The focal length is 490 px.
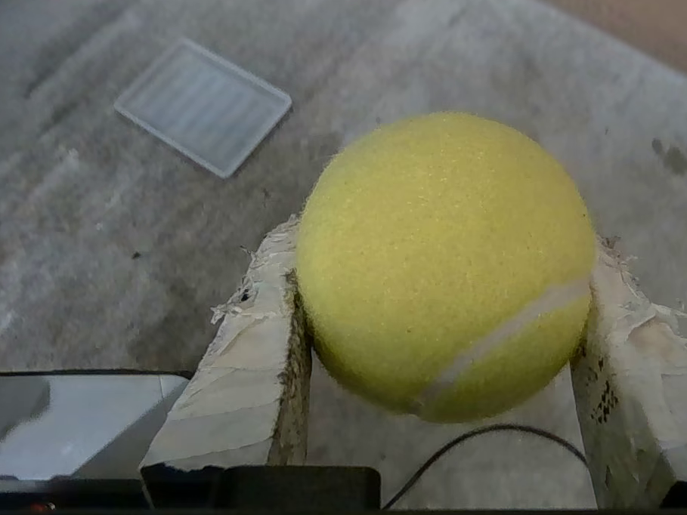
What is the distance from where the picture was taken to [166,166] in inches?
33.53

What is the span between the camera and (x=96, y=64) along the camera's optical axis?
956 mm

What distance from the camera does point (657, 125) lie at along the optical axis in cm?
74.3

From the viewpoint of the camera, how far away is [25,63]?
983 mm

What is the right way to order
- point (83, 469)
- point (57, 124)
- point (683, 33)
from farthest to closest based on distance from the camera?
1. point (57, 124)
2. point (683, 33)
3. point (83, 469)

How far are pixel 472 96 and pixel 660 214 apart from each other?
0.36 meters

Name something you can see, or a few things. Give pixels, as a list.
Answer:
- tennis ball [441,262]

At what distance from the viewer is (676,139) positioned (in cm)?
73.1

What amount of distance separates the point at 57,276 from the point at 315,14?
63.8cm

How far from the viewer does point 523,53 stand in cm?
82.6

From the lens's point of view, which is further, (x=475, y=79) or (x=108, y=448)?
(x=475, y=79)

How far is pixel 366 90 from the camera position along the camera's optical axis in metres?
0.85

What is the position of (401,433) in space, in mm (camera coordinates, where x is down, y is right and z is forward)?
(239, 78, 647)

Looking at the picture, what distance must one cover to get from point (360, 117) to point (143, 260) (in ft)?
1.38

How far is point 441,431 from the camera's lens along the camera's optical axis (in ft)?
2.09

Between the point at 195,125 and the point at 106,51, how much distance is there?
0.871ft

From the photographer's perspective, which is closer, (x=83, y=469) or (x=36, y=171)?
(x=83, y=469)

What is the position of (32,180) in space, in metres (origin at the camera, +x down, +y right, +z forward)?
(-0.130, -0.526, 0.883)
